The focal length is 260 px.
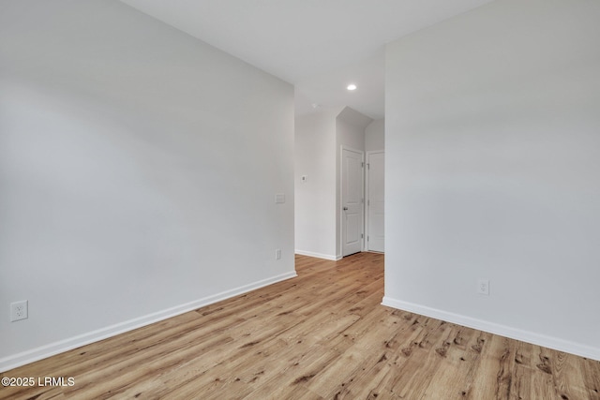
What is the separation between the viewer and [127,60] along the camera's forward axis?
224 cm

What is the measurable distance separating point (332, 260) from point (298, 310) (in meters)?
2.15

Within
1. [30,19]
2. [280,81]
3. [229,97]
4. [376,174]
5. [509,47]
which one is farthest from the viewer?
[376,174]

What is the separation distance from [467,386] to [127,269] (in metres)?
2.60

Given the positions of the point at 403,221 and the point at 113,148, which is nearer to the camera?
the point at 113,148

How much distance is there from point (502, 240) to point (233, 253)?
259 cm

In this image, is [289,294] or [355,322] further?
[289,294]

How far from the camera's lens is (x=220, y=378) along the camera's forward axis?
5.43 feet

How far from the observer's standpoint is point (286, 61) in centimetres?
315

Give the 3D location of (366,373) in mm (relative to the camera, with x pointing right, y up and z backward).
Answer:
(424, -1113, -1700)

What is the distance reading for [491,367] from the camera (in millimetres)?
1755

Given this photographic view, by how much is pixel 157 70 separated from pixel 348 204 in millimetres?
3716

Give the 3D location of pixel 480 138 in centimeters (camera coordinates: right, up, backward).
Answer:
(154, 53, -226)

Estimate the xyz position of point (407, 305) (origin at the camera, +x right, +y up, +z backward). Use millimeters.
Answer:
(1073, -1059, -2648)

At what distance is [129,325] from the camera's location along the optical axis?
7.36 ft

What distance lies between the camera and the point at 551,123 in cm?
199

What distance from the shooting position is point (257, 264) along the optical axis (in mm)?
3314

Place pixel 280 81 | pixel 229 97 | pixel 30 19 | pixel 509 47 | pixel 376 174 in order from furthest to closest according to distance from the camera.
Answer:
pixel 376 174 > pixel 280 81 > pixel 229 97 > pixel 509 47 > pixel 30 19

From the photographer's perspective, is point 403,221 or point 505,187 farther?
point 403,221

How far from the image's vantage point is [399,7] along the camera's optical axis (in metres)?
2.23

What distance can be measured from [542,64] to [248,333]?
3.14m

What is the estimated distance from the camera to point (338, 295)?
3041 millimetres

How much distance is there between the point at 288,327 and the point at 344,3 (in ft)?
9.15
